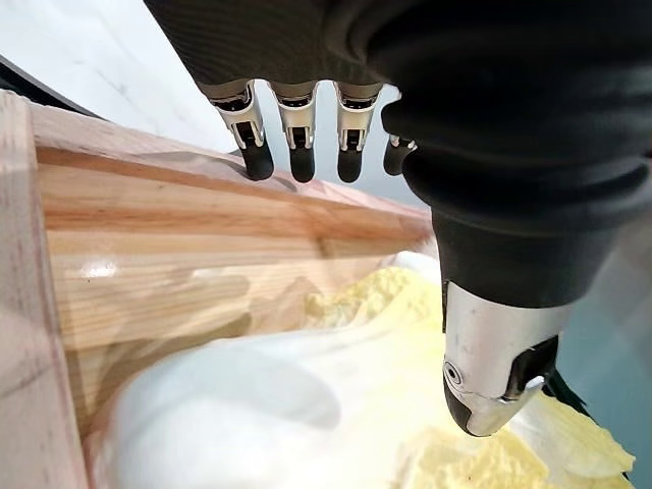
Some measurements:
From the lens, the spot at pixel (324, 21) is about 6.2 centimeters away.
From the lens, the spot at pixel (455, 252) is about 7.8 centimeters away.
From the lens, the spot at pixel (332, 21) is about 6.0 centimeters away.
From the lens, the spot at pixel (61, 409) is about 8.7 centimeters away.
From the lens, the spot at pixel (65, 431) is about 8.6 centimeters away.
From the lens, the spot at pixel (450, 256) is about 8.1 centimeters away.
